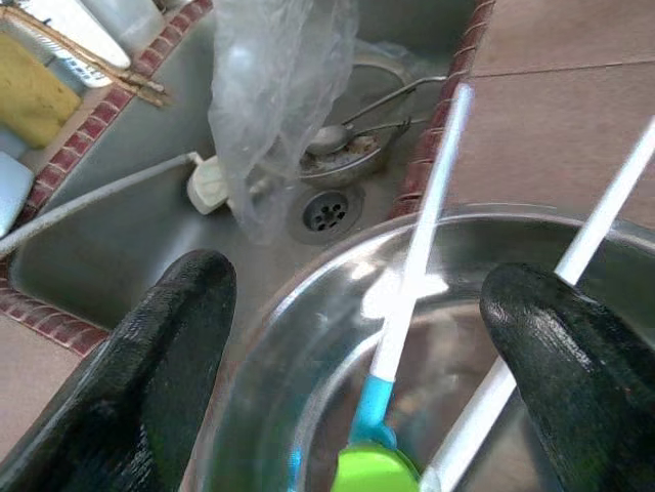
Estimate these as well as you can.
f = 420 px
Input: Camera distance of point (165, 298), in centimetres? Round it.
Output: roughly 7cm
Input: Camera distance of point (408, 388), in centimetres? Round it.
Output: roughly 14cm
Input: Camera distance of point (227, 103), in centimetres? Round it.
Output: roughly 42cm
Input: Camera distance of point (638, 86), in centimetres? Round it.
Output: roughly 16cm
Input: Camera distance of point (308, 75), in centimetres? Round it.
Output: roughly 42cm
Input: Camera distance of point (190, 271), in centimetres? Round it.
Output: roughly 9cm
